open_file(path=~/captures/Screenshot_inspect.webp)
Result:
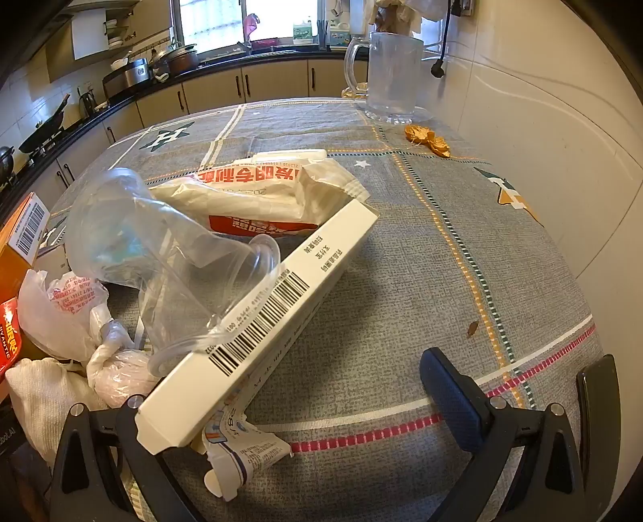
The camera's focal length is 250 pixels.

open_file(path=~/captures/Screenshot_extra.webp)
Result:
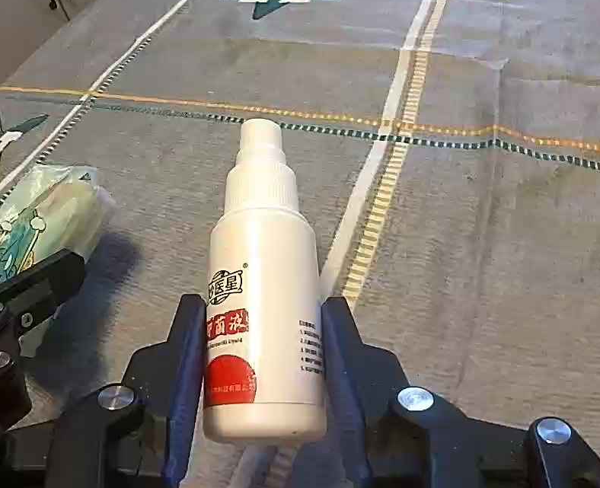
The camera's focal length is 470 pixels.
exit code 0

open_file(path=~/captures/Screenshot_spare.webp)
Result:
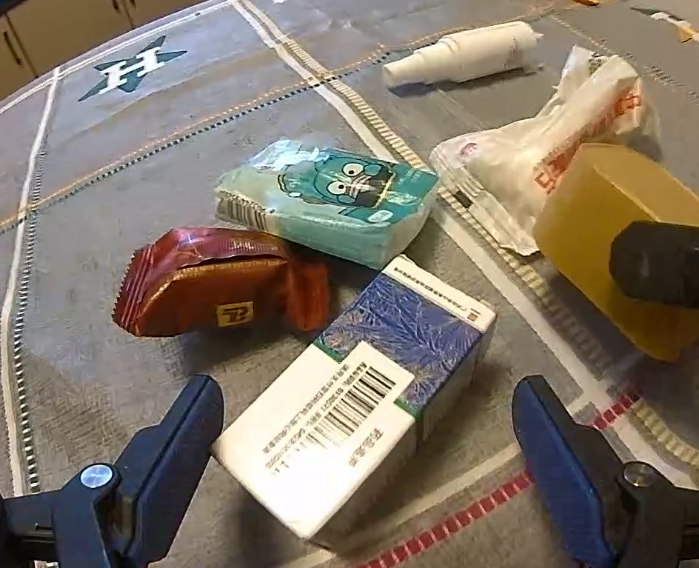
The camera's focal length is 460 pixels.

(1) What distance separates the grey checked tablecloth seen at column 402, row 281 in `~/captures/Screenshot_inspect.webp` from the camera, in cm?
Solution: approx. 13.9 cm
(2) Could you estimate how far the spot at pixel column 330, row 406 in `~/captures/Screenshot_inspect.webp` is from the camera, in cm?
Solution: approx. 9.9 cm
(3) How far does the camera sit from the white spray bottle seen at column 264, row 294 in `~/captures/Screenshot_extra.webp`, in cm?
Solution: approx. 11.0 cm
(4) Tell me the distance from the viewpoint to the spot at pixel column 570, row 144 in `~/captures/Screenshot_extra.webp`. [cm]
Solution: approx. 19.4 cm
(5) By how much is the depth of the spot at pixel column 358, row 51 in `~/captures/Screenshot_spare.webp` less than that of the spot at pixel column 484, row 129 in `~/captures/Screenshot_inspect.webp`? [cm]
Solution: 7.7 cm
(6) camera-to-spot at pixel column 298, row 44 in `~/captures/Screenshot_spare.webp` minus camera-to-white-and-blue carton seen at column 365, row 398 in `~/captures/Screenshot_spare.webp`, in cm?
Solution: approx. 19.7 cm
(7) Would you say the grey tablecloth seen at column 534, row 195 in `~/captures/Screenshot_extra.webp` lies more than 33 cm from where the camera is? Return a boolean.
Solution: false
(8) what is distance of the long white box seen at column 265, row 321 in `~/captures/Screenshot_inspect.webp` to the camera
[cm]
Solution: approx. 8.1 cm
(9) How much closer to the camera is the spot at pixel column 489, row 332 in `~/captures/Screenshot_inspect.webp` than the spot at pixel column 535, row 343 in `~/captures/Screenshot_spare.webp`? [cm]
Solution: 2.8 cm
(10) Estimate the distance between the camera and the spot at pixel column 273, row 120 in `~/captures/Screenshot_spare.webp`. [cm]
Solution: approx. 24.5 cm
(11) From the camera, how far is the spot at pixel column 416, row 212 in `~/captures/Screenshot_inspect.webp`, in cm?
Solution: approx. 17.8 cm
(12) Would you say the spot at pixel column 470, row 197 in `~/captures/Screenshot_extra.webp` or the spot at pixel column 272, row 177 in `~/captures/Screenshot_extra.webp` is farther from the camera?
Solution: the spot at pixel column 470, row 197 in `~/captures/Screenshot_extra.webp`
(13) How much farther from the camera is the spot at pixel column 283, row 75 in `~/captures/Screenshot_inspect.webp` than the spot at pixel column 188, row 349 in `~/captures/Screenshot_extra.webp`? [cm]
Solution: 91.3 cm
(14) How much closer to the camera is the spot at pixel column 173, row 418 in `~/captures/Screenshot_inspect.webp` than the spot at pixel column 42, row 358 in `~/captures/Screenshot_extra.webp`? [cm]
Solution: 11.8 cm
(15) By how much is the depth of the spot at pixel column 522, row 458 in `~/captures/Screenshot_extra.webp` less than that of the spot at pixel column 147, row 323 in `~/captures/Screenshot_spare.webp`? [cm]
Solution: 6.2 cm
